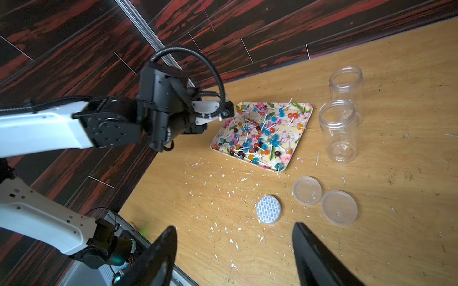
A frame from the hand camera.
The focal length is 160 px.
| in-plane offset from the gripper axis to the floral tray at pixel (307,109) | 208 mm right, 37 mm down |
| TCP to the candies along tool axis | 377 mm |
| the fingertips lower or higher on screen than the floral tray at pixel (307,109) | Lower |
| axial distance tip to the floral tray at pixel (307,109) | 380 mm |
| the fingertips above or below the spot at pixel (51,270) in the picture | Above |
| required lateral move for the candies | Right |
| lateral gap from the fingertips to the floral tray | 208 mm right |
